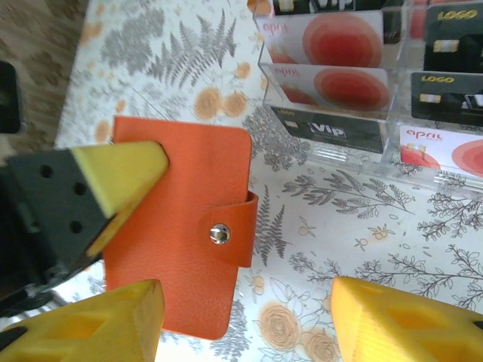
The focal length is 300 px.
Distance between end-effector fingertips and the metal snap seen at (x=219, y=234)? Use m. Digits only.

0.048

